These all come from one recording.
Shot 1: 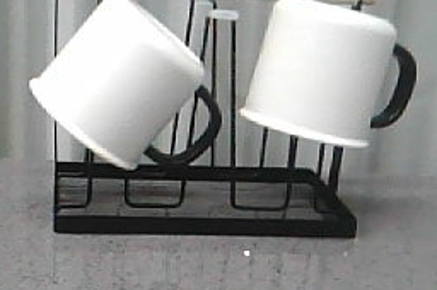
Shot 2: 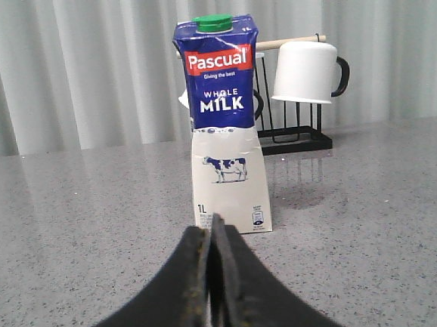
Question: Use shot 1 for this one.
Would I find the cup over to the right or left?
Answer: right

